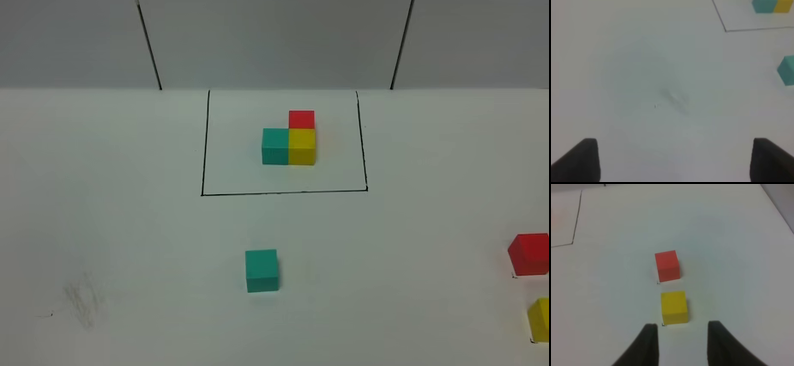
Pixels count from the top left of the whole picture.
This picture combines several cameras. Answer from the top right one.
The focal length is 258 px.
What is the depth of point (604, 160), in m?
0.376
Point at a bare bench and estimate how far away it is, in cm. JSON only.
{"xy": [639, 65], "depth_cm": 49.3}
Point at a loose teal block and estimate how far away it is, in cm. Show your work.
Position in the image: (792, 69)
Edge pixels: (790, 55), (790, 85)
Apparent size = 85 − 55 = 30 px
Real size ≈ 5.4 cm
Distance = focal length × real size ÷ apparent size = 258 × 5.4 ÷ 30 = 46.4 cm
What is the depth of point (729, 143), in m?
0.400
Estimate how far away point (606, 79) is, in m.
0.470
